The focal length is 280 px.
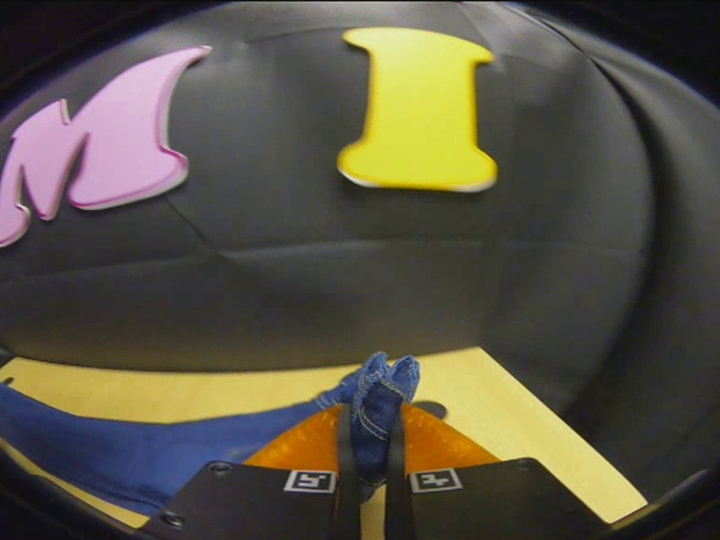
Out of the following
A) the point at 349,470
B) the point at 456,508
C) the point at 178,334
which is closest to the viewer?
the point at 456,508

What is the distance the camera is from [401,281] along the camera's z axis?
329mm

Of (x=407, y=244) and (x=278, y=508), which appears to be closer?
(x=278, y=508)

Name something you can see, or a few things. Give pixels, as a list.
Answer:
- counter (495, 396)
- jeans (143, 448)
- waist (379, 387)

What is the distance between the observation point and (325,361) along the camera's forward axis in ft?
1.208

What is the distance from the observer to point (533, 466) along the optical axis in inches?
1.99

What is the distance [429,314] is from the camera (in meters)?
0.363

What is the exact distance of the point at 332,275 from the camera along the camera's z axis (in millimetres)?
308

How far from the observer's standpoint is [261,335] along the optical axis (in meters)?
0.325

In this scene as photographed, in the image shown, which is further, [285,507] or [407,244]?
[407,244]

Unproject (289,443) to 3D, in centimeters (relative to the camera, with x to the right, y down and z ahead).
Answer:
(-2.8, 7.4, 8.6)

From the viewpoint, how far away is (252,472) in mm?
58

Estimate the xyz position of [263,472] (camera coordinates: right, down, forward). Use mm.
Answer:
(-31, 67, 58)

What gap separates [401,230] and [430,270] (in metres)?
0.071

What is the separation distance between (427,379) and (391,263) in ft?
0.618

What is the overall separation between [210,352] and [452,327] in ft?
1.131

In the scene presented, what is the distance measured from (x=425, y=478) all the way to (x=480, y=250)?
32.2 centimetres

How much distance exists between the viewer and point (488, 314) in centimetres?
38.7
